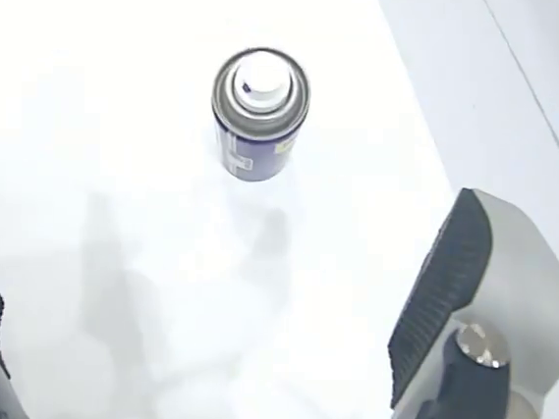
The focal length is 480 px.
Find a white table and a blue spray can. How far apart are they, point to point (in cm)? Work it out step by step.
White table: at (5, 48), depth ≈ 31.7 cm
Blue spray can: at (259, 111), depth ≈ 20.1 cm
Gap across the image ≈ 17.2 cm
Depth gap = 31.7 - 20.1 = 11.6 cm
Distance = sqrt(gap across the image^2 + depth gap^2) = sqrt(17.2^2 + 11.6^2) = 20.7 cm
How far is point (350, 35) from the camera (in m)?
0.311
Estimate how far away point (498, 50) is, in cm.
92.6
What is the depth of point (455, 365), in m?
0.071
